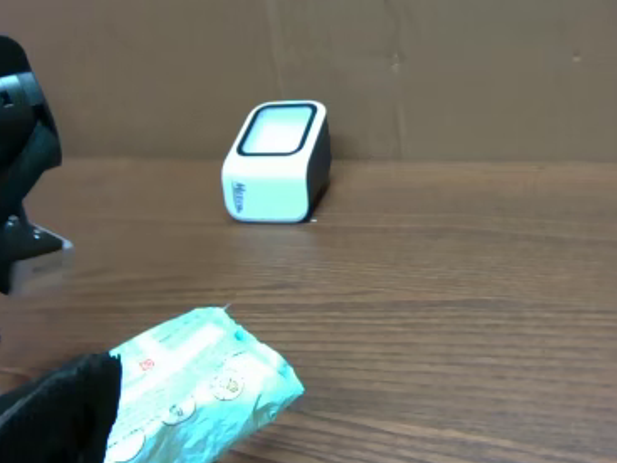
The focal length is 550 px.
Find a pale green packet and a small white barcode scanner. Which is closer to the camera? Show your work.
Pale green packet: at (210, 384), depth: about 21.5 cm
Small white barcode scanner: at (277, 163), depth: about 52.2 cm
Comparison: 21.5 < 52.2
Answer: pale green packet
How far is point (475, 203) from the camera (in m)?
0.53
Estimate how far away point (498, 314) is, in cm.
38.3
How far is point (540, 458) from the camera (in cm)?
28.0
